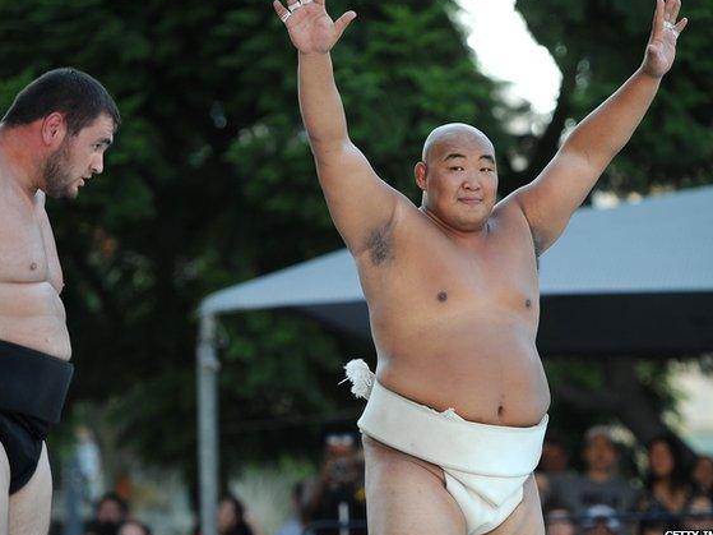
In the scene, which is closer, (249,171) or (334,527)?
(334,527)

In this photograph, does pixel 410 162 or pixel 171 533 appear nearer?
pixel 410 162

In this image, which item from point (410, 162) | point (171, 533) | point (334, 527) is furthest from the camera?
point (171, 533)

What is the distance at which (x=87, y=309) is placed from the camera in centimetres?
2050

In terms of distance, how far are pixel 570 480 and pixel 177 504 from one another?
2318cm

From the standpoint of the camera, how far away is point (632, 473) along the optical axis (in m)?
22.1

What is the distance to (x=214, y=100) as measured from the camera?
19825 millimetres

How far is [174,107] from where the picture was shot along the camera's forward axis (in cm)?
1965

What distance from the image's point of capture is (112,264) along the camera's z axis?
21156 mm

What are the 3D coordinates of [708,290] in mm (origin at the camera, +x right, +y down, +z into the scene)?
(1690, 110, 13532)

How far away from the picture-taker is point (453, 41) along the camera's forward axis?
1807 centimetres

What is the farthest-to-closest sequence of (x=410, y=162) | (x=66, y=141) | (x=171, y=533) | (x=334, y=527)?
(x=171, y=533), (x=410, y=162), (x=334, y=527), (x=66, y=141)

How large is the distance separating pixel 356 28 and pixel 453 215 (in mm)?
10590

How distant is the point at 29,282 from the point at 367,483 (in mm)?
1180

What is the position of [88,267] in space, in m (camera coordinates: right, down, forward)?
(-1.96, 0.00, 20.67)

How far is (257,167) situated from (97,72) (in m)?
1.32

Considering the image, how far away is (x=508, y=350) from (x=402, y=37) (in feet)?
33.8

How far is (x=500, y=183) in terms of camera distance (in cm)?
1870

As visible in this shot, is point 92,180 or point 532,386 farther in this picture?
point 92,180

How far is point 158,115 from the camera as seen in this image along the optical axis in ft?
64.6

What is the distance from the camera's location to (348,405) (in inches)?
772

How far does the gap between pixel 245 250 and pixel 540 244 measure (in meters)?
11.0

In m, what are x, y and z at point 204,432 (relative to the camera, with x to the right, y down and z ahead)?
(-0.82, 0.89, 15.30)
